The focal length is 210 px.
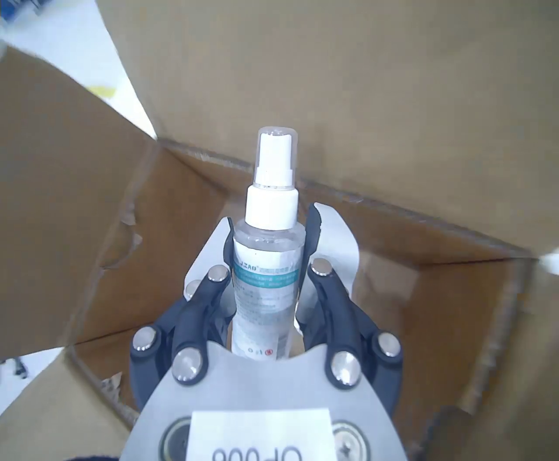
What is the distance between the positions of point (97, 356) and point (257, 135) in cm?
25.7

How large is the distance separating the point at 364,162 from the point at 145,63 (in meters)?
0.164

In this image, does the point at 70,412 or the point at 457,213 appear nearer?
the point at 457,213

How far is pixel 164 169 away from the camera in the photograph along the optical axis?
0.222 metres

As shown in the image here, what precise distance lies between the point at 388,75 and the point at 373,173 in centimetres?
5.0

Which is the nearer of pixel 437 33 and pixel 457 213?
pixel 437 33

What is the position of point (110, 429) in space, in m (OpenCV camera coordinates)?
(-0.125, 0.164, 0.147)

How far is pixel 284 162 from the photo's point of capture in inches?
3.85

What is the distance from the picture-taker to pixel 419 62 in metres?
0.073

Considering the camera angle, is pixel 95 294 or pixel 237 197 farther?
pixel 237 197

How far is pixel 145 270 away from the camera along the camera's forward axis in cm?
24.7

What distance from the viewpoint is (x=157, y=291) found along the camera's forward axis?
0.906 ft

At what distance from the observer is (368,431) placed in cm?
4.4

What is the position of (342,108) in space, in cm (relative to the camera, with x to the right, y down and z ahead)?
(3.5, -5.5, 10.0)

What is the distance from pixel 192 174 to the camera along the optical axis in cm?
25.8

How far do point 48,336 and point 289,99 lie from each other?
273mm

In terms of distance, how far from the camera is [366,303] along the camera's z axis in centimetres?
25.3
